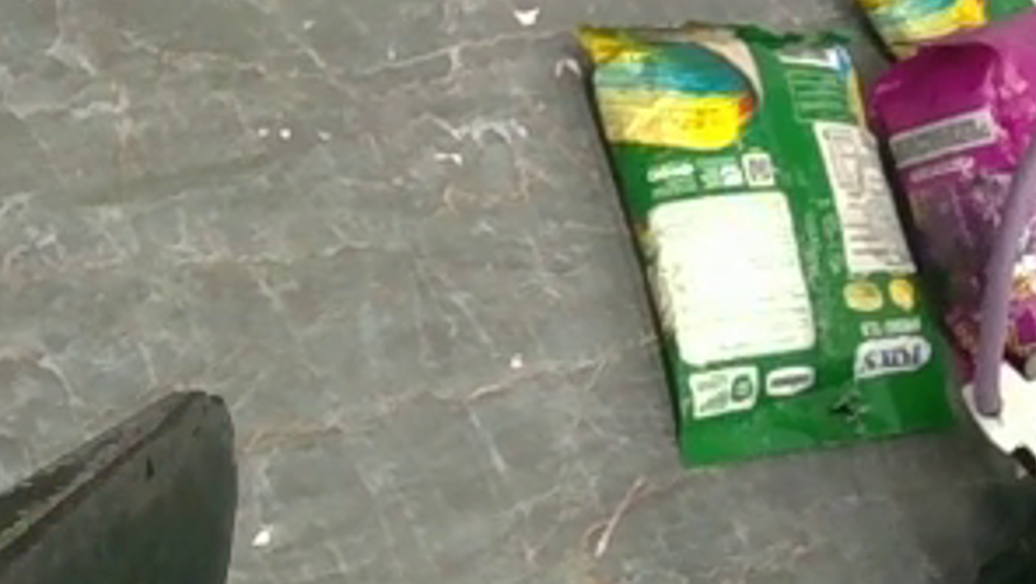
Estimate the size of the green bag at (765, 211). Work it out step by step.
Physical size ≈ 15.9 cm
Edge pixels: (720, 28), (823, 446)
Size in pixels = √((823 - 720)² + (446 - 28)²) = 431 px
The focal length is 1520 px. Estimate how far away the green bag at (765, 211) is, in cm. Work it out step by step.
Depth = focal length × physical size / size in pixels = 1520 × 15.9 / 431 = 56.1 cm
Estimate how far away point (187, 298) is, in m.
0.437
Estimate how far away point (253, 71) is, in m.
0.484
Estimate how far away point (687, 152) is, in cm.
53.9
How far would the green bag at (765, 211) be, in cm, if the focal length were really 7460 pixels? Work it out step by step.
Depth = focal length × physical size / size in pixels = 7460 × 15.9 / 431 = 275.2 cm
